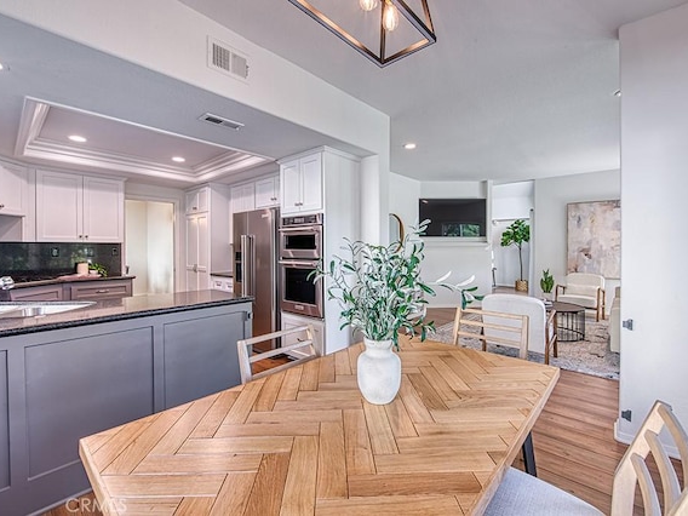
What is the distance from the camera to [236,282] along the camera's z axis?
4.72 metres

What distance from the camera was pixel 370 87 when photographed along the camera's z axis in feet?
9.84

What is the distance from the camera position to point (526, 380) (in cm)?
144

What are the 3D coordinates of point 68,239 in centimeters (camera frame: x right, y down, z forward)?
(-367, -25, 441)

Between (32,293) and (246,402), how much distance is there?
13.4 ft

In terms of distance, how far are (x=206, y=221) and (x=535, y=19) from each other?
4.74 meters

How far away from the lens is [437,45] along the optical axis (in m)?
2.41

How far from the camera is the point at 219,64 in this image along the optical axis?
84.4 inches

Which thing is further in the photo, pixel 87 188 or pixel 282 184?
pixel 87 188

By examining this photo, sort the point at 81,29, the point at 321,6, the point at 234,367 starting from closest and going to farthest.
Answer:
the point at 81,29
the point at 321,6
the point at 234,367

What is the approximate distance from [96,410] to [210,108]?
1.99 meters

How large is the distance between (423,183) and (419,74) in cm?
485

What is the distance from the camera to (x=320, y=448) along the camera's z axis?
3.04 ft

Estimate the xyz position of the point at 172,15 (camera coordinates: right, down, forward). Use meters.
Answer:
(-0.97, -1.38, 1.90)

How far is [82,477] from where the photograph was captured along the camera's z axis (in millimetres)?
1739

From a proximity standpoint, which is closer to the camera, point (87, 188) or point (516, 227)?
point (87, 188)

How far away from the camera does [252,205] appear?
5003 millimetres

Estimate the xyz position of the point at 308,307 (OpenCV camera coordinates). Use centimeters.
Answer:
(-39, 52, 362)

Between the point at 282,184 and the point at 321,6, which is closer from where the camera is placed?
the point at 321,6

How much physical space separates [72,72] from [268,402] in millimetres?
2069

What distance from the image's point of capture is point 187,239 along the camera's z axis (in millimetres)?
5797

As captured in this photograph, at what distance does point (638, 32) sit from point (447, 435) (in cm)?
278

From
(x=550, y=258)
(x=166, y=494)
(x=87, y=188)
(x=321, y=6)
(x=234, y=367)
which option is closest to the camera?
(x=166, y=494)
